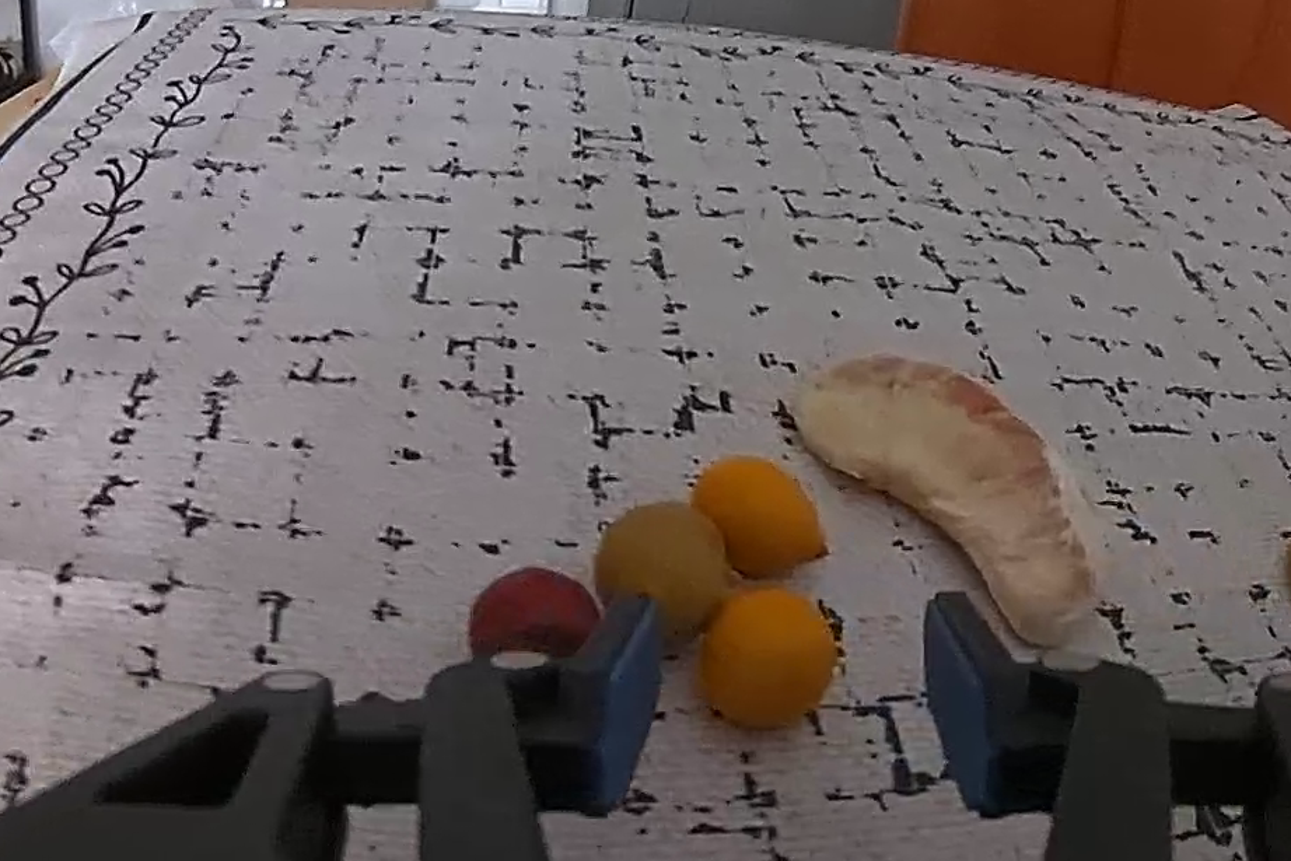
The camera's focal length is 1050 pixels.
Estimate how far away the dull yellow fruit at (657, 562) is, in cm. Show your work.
Physical span ≈ 2.6 cm
Endpoints: (611, 523), (717, 613)
Span in the image = √((717 − 611)² + (613 − 523)²) = 139 px
Distance = focal length × physical span / span in the image = 1050 × 2.6 / 139 = 19.6 cm
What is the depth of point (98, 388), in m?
0.207
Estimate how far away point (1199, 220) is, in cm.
42.8
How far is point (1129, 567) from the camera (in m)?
0.242
